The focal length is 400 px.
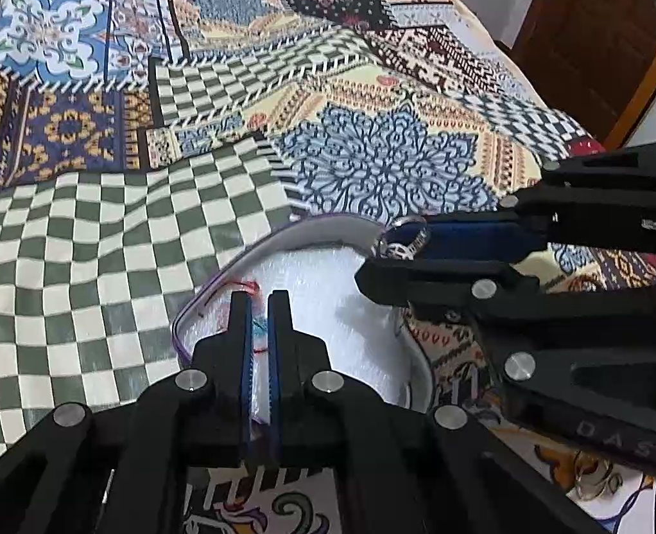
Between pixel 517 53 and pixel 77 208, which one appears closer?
pixel 77 208

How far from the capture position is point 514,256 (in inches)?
4.89

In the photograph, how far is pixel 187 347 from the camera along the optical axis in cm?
13.8

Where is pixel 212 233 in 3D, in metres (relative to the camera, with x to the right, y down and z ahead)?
(-0.057, -0.016, 0.187)

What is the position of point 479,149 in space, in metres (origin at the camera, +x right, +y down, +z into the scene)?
(0.101, -0.072, 0.236)

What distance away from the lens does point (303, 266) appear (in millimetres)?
173

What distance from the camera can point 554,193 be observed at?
0.387ft

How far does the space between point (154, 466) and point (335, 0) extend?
1.977 ft

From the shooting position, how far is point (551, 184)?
12.9cm

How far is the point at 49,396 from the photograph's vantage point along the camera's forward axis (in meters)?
0.129

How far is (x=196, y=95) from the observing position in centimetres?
29.9

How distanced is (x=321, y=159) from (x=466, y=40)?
44.2 cm

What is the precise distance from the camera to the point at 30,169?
0.203 m

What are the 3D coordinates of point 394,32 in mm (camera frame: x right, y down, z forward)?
(105, -320, 478)

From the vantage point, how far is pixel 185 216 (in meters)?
0.191

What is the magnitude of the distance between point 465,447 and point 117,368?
14.4 cm

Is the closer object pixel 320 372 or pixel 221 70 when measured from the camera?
pixel 320 372

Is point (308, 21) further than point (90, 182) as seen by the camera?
Yes

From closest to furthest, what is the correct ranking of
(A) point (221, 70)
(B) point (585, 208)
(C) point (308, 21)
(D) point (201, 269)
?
(B) point (585, 208), (D) point (201, 269), (A) point (221, 70), (C) point (308, 21)

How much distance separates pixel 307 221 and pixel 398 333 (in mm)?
61

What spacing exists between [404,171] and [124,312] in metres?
0.169

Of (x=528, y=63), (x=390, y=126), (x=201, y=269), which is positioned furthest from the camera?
(x=528, y=63)
